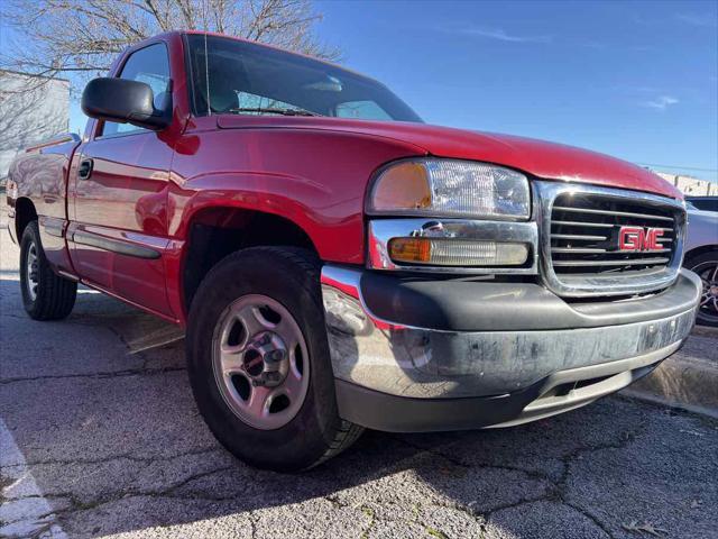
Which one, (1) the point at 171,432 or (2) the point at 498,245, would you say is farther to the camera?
(1) the point at 171,432

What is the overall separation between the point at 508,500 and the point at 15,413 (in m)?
2.30

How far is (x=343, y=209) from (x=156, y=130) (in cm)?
142

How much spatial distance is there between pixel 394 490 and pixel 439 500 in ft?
0.56

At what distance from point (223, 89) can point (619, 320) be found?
6.85 feet

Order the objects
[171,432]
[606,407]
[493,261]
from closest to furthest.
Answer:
[493,261] < [171,432] < [606,407]

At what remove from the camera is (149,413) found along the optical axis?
2.74m

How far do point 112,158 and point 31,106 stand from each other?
75.3 ft

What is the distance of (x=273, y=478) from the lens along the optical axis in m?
2.14

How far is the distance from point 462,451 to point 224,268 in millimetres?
1273

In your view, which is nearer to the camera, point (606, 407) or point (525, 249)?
point (525, 249)

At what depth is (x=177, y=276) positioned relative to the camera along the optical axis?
2.64m

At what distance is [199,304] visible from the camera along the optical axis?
2326mm

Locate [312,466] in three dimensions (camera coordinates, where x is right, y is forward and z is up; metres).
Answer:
(-0.17, 2.03, -0.71)

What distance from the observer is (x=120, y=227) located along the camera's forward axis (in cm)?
306

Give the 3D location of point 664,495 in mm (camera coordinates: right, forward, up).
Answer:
(1155, 2119, -854)

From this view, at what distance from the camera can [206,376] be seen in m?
2.30

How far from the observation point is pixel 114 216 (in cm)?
311

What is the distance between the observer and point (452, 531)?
1838 mm

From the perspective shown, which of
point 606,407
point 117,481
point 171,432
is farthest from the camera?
point 606,407

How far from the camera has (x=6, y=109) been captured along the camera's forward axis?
71.3ft

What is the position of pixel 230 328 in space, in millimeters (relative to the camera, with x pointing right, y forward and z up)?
(-518, 2264, -238)

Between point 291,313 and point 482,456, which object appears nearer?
point 291,313
